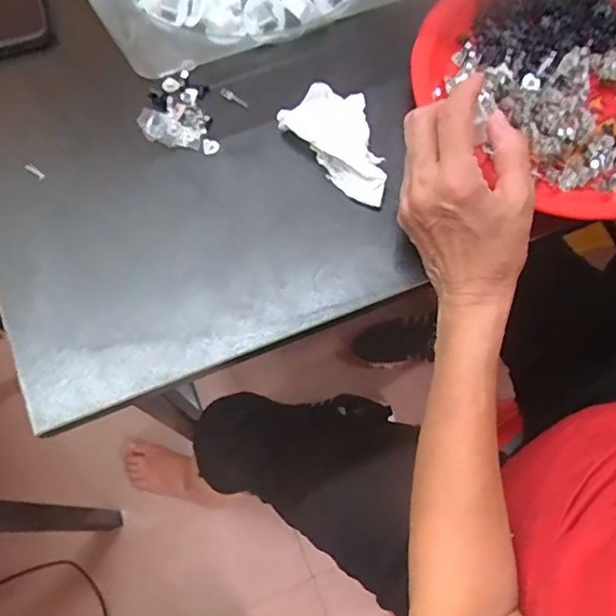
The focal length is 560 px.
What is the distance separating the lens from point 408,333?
1087mm

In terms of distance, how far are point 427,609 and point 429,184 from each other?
24.7 cm

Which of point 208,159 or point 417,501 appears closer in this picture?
point 417,501

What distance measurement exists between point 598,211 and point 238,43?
299 millimetres

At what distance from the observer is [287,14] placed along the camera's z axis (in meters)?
0.46

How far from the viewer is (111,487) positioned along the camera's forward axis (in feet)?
3.47

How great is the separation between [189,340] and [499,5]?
0.35 metres

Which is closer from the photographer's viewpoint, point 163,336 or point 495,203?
point 495,203

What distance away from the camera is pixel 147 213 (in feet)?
1.37

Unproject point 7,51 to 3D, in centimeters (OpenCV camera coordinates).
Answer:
(-23.9, -20.3, 48.3)

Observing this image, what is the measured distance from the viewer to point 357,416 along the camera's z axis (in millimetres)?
1019

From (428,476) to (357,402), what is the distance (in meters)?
0.71

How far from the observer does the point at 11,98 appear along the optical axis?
0.46 metres

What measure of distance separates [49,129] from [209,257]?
6.66 inches

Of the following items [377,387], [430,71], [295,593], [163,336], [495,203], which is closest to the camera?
[495,203]

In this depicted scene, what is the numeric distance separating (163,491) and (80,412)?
0.76m

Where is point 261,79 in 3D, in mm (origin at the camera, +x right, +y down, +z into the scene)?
(-36, -177, 456)

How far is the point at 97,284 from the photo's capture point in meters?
0.40

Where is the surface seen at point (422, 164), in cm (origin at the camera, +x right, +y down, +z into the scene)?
(6.8, -8.4, 33.6)

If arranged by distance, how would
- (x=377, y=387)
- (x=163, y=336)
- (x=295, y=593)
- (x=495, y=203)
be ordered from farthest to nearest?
(x=377, y=387), (x=295, y=593), (x=163, y=336), (x=495, y=203)

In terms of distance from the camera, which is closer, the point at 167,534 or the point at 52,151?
the point at 52,151

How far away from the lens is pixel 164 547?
1.03 m

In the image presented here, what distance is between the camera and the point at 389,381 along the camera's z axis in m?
1.13
